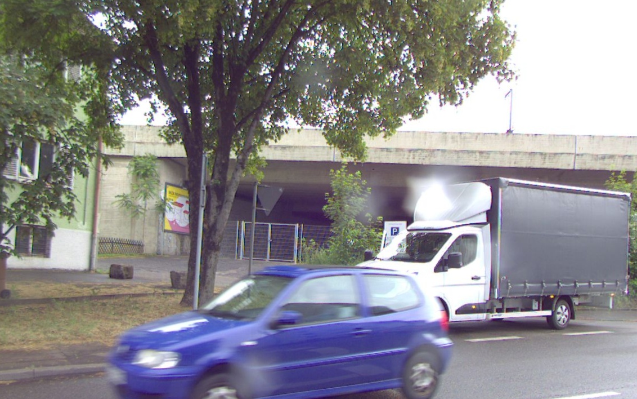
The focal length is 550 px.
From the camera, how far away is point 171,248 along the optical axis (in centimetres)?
3338

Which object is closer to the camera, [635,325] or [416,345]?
[416,345]

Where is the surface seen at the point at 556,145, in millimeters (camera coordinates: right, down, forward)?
(12374, -2648, 30926)

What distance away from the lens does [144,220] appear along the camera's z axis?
105 feet

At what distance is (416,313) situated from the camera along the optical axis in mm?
5999

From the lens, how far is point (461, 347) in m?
6.38

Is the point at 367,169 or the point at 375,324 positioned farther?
the point at 367,169

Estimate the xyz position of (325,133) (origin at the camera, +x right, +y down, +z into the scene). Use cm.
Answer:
(16, -176, 1599)

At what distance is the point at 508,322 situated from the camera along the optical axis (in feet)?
44.2

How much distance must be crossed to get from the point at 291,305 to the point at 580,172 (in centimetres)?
3153

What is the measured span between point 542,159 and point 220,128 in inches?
938

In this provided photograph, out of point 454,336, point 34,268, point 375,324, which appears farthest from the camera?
point 34,268

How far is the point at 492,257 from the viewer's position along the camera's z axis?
479 inches

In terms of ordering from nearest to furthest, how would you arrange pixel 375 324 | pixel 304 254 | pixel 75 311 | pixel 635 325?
1. pixel 375 324
2. pixel 75 311
3. pixel 635 325
4. pixel 304 254

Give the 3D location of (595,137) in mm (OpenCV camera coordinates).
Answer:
(14293, -3031, 30888)

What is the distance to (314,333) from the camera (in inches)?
206

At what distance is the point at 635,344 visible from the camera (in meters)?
10.3

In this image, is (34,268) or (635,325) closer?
(635,325)

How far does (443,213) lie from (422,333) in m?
6.68

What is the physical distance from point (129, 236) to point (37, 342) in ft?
81.0

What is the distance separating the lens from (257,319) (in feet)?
17.2

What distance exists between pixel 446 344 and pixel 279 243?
1631 inches

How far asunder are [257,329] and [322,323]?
65cm
